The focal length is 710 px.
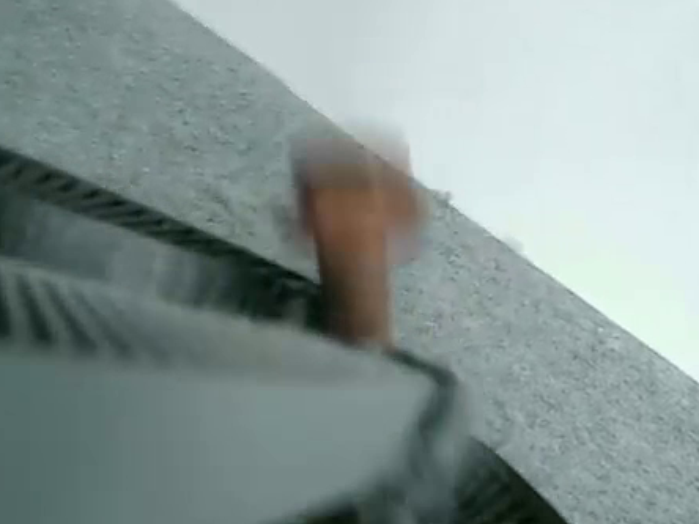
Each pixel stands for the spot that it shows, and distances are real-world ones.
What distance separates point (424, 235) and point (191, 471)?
0.403m

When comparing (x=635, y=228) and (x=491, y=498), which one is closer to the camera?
(x=491, y=498)

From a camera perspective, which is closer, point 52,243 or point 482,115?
point 52,243

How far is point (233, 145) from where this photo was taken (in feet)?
1.509

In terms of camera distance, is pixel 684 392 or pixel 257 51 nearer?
pixel 684 392

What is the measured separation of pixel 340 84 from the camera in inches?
21.43

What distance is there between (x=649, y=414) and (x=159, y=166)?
0.308 m

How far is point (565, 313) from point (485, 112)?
5.77 inches

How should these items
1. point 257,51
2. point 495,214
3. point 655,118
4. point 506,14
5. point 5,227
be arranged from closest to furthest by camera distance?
point 5,227 → point 655,118 → point 506,14 → point 495,214 → point 257,51

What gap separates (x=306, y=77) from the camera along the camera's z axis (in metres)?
0.562

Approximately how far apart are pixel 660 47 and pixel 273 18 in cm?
29.5

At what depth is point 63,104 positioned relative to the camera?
42.3cm

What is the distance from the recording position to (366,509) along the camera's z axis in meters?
0.111

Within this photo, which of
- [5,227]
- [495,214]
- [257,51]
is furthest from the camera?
[257,51]

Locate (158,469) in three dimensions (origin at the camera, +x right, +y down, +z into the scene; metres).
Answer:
(-0.016, 0.018, 0.061)

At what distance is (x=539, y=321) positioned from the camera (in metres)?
0.425

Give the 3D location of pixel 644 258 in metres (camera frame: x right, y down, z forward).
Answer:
(0.188, -0.002, 0.440)

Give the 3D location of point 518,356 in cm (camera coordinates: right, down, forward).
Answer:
(9.4, 5.2, 38.7)

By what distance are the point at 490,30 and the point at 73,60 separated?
0.878ft

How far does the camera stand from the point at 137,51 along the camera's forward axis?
0.522m

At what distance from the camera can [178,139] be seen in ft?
1.444

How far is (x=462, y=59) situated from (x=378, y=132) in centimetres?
8.6

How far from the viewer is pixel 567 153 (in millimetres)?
453
